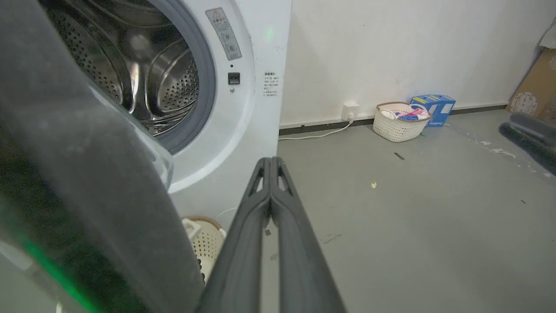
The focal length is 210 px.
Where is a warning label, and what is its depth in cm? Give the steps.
Pixel: (271, 78)
Edge pixels: (271, 71), (271, 96)
Size in the image = 96 - 71 = 25 px
Actual size ≈ 4.6 cm
Depth = focal length * actual size / size in the image = 210 * 4.6 / 25 = 38.6 cm
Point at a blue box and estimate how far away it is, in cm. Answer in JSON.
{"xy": [439, 103], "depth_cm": 128.9}
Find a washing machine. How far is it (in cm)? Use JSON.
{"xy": [182, 57], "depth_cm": 65.9}
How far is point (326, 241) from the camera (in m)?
0.66
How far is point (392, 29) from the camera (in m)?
1.03
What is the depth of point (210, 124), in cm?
42.4
